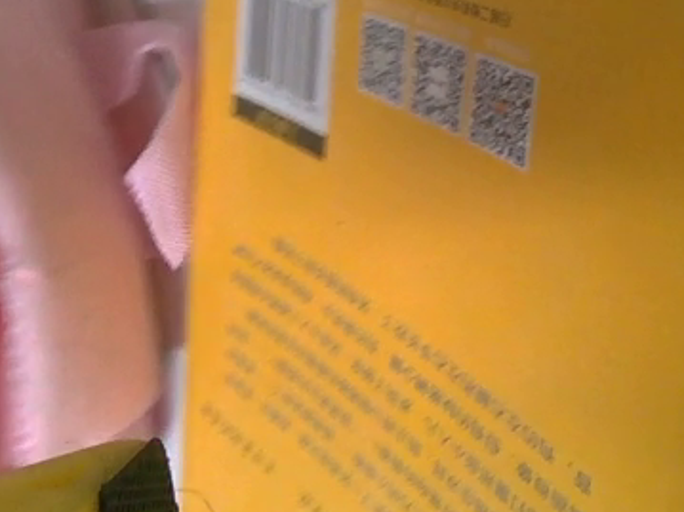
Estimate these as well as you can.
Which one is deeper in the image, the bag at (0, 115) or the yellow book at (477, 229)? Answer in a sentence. The bag is deeper.
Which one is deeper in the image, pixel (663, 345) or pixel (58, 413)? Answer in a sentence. Pixel (58, 413) is deeper.
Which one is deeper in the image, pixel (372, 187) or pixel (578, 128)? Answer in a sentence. Pixel (372, 187) is deeper.
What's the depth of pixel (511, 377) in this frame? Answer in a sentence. The depth is 10.8 centimeters.
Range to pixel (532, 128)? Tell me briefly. Approximately 9.7 centimeters.
